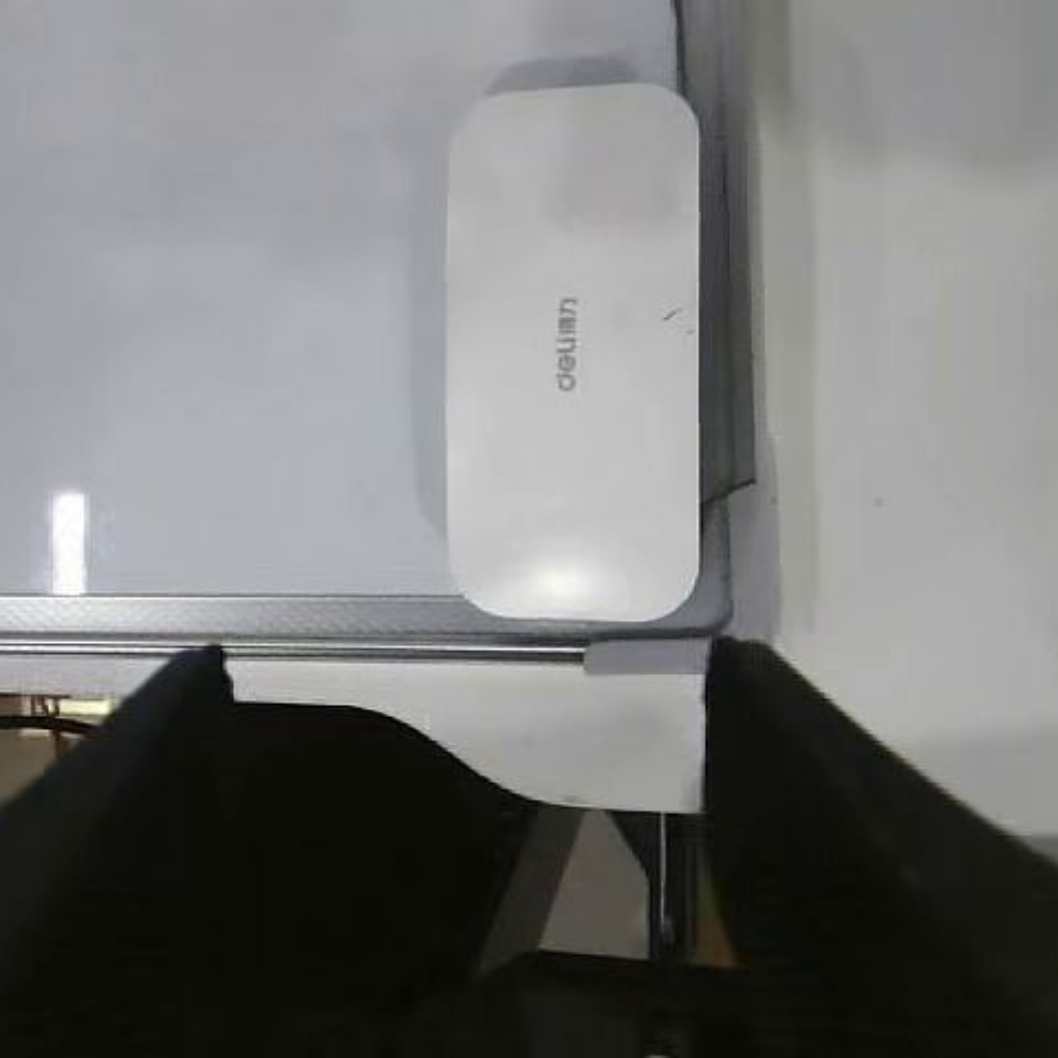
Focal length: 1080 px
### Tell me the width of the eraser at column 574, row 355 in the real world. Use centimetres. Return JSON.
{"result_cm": 5.9}

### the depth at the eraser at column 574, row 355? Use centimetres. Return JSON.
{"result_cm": 25.3}

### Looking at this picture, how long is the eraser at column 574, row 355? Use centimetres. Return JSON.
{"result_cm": 12.9}

